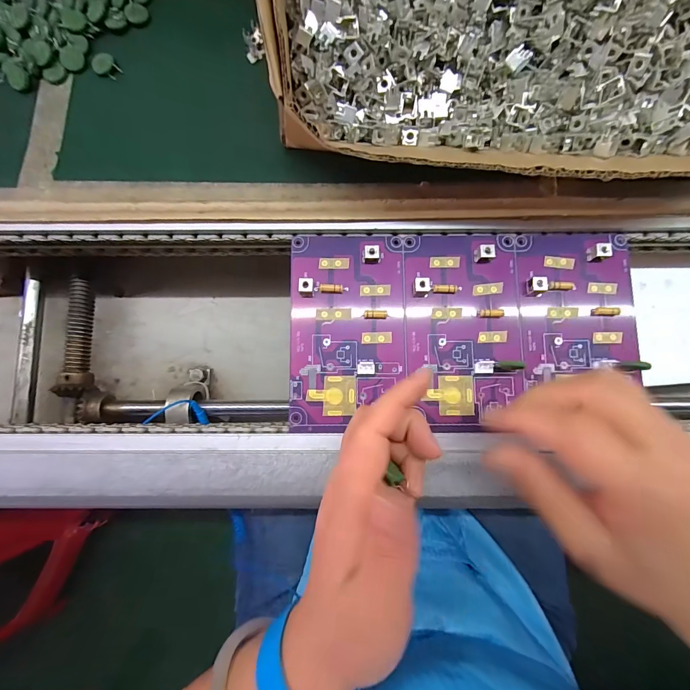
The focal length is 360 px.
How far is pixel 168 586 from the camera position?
3.826ft

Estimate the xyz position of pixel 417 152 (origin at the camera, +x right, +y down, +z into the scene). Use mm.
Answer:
(49, -129, 244)

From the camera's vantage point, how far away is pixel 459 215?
0.268m

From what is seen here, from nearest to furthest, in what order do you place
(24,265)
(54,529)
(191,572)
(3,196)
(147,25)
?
1. (3,196)
2. (147,25)
3. (24,265)
4. (54,529)
5. (191,572)

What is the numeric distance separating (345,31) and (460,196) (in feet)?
0.424

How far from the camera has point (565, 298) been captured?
26.8cm

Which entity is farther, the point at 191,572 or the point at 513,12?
the point at 191,572

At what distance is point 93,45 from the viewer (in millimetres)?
284

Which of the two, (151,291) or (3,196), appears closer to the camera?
(3,196)

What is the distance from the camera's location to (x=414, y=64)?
24.5 centimetres

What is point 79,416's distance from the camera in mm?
323

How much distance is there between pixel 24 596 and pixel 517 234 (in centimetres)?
123.5

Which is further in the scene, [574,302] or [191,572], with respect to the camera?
[191,572]

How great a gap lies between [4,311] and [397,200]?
429 mm

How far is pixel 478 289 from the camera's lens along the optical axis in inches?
10.57

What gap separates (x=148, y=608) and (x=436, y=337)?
1376 mm

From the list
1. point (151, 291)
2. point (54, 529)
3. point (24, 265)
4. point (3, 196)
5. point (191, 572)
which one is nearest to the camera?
point (3, 196)

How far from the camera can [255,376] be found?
1.255 ft

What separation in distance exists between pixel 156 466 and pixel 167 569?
119.8cm

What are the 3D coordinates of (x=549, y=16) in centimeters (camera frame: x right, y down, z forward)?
(12.7, -20.5, 22.7)

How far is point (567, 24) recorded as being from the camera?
0.231 metres

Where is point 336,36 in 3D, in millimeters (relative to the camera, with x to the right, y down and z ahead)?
(-6, -199, 234)

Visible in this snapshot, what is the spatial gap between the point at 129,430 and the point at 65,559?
3.111 ft
